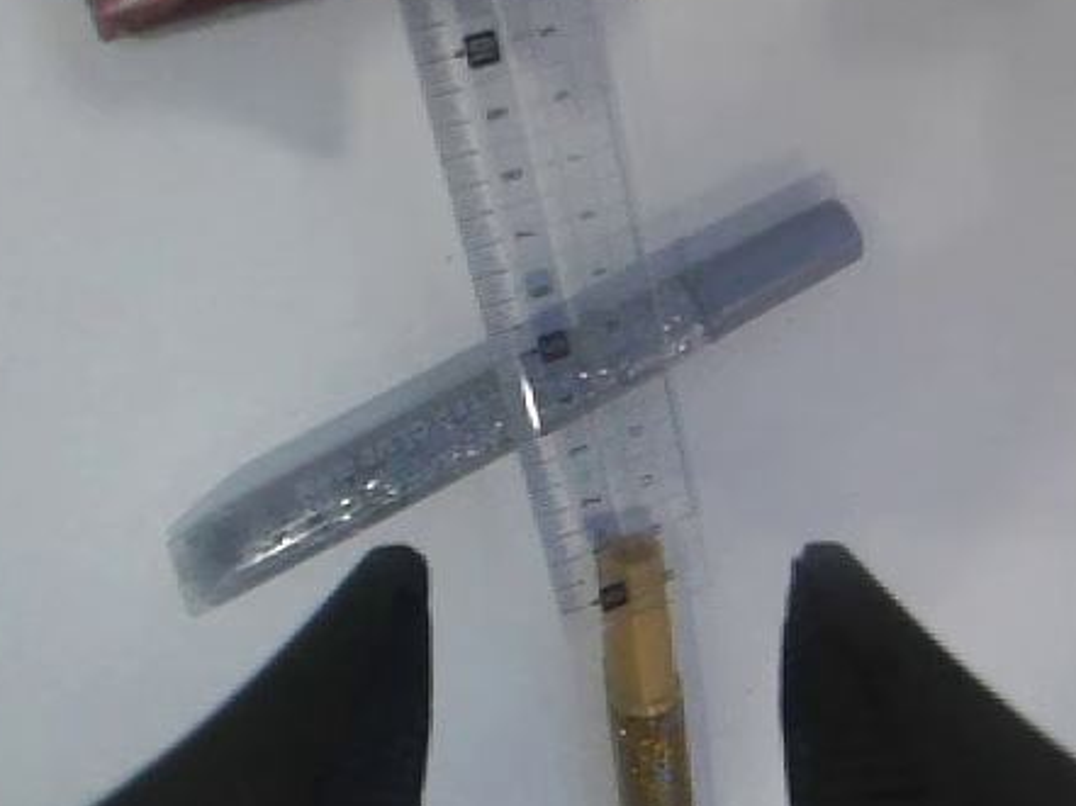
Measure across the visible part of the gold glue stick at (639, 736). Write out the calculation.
Actual size ≈ 1.5 cm
Endpoints: (613, 740), (688, 731)
Size in pixels = √((688 − 613)² + (740 − 731)²) = 76 px
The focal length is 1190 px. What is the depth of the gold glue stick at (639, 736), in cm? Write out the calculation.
Distance = focal length × actual size ÷ size in pixels = 1190 × 1.5 ÷ 76 = 23.5 cm
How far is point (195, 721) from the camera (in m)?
0.215
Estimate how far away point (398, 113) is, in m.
0.195
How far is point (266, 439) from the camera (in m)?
0.203
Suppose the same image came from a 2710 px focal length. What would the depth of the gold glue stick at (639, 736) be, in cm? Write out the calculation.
Distance = focal length × actual size ÷ size in pixels = 2710 × 1.5 ÷ 76 = 53.5 cm
